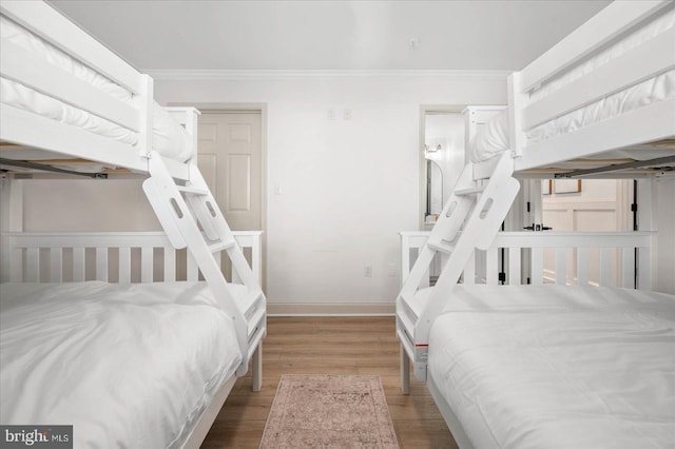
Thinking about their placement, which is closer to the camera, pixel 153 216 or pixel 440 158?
pixel 153 216

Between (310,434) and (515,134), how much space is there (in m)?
1.42

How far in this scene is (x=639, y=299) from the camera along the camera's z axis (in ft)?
4.79

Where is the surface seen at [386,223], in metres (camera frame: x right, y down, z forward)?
(0.46, 0.00, 3.42)

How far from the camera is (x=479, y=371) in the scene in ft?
2.82

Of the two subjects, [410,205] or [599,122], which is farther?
[410,205]

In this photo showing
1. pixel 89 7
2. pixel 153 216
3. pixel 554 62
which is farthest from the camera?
pixel 153 216

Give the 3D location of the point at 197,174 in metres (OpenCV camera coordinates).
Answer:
(-0.68, -0.24, 1.78)

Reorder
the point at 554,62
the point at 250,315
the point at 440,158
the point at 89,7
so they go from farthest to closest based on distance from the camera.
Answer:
the point at 440,158
the point at 89,7
the point at 250,315
the point at 554,62

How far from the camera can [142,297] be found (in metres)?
1.59

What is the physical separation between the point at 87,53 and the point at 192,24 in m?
2.02

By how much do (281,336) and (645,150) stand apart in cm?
243

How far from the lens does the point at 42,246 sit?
207 cm

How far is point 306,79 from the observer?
3402 mm

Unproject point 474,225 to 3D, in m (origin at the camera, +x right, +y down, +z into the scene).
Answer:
(0.48, 0.00, 1.29)

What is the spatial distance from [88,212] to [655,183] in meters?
4.25

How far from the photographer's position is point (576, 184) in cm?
389

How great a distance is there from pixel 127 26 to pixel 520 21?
9.47ft

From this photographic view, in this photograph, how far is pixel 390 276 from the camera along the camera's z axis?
342 cm

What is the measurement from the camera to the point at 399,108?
341 centimetres

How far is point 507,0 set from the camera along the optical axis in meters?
2.40

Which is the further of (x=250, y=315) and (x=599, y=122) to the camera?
(x=250, y=315)

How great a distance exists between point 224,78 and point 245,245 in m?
2.08
